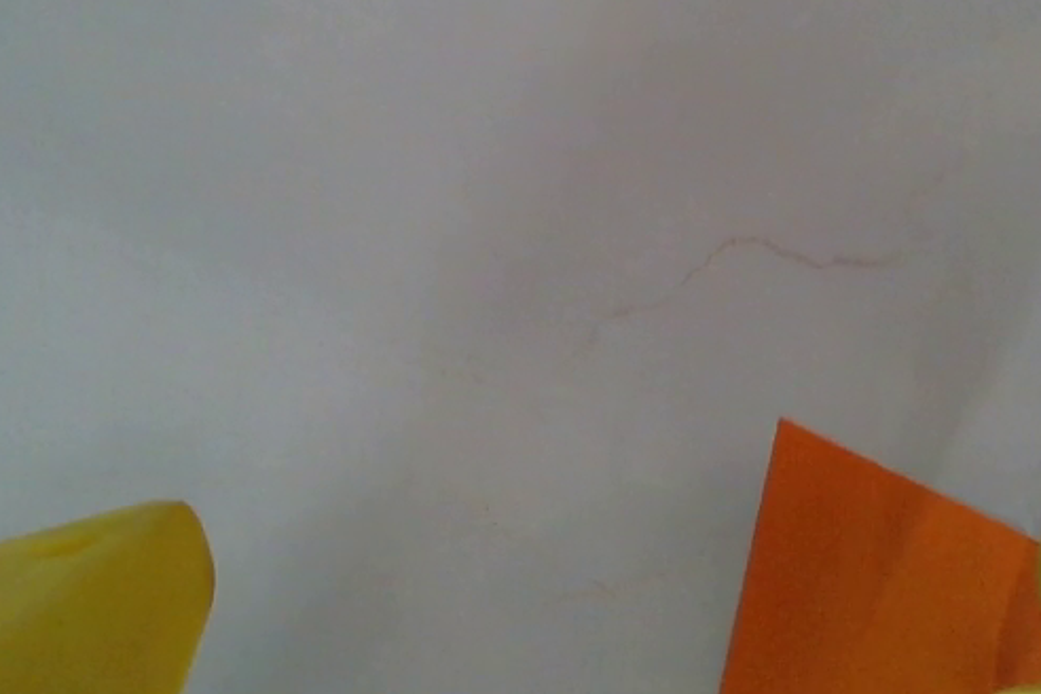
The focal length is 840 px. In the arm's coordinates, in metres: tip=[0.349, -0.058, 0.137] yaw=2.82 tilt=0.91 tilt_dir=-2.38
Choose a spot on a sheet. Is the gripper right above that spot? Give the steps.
Sheet: at (872, 606)
Spot straight below the gripper: (356, 529)
Error right in the image ≈ 0.162 m
Error up in the image ≈ -0.025 m
Image right, in the arm's axes = (cos(yaw), sin(yaw)) = (cos(2.82), sin(2.82)) = (-0.949, 0.316)
Image up, in the arm's axes = (-sin(yaw), cos(yaw)) = (-0.316, -0.949)
Move = error right × image right + error up × image up = 0.162 × (-0.949, 0.316) + (-0.025) × (-0.316, -0.949) = (-0.146, 0.075) m
New position = tip + move = (0.349, -0.058) + (-0.146, 0.075) = (0.203, 0.017) m
Distance to move = √((-0.146)² + 0.075²) = 0.164 m
Lined up (within 0.02 m)? 0.164 ≥ 0.02, so no
